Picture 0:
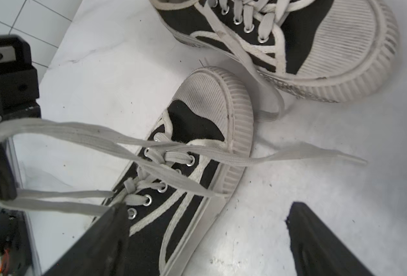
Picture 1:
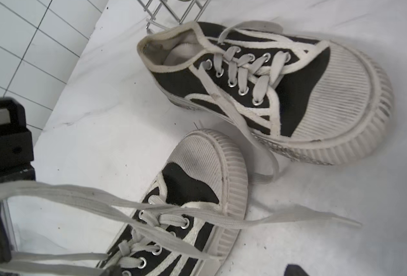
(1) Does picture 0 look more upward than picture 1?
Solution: No.
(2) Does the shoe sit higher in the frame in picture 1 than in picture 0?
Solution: No.
